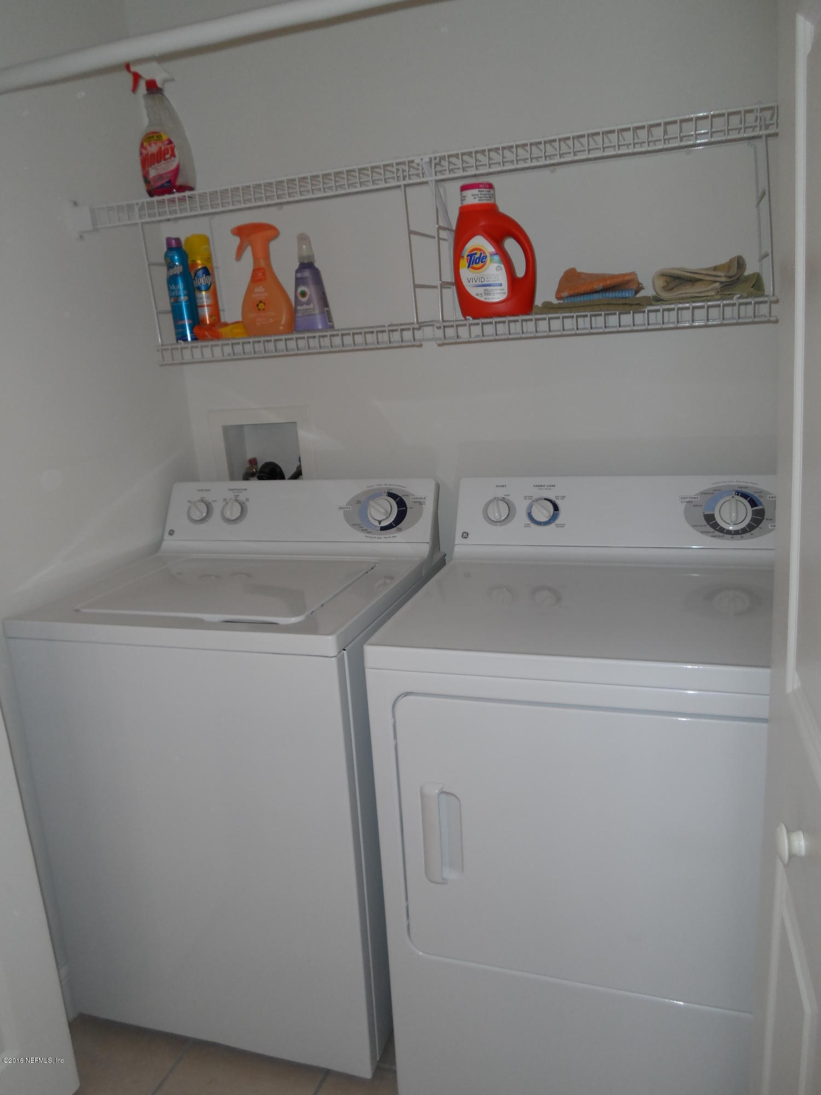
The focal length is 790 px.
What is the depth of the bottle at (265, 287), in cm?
173.6
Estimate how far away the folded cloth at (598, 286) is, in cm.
154.2
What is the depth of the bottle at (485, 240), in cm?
157.6
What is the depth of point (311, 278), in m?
1.67
